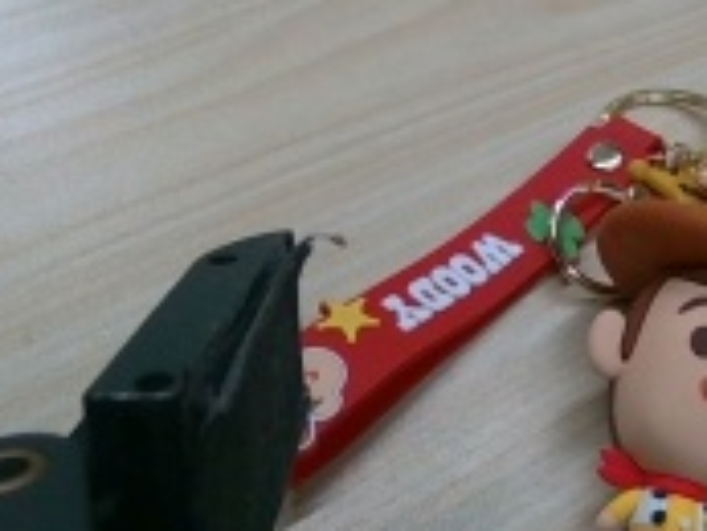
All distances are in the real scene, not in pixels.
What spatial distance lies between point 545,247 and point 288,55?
7.8 cm

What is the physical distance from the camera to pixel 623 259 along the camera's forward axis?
0.15m

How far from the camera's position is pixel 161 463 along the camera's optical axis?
0.07 metres

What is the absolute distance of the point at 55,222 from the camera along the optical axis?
0.569 ft

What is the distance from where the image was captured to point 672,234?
0.13 m

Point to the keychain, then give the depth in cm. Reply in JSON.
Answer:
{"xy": [672, 414], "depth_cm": 12.8}

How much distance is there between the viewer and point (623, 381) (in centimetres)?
13.5

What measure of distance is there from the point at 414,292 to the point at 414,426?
0.02m

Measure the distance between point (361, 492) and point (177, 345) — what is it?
0.07m

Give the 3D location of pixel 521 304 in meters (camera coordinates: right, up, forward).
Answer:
(0.031, -0.007, 0.162)

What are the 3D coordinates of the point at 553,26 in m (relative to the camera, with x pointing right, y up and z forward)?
(0.050, 0.059, 0.212)

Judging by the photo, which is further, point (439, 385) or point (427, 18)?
point (427, 18)

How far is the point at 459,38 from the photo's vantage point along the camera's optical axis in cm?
20.8

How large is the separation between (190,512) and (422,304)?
0.09m

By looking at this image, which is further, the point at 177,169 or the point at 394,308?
the point at 177,169

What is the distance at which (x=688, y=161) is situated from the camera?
0.17m

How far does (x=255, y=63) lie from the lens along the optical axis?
0.20 m

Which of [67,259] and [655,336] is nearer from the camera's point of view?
[655,336]
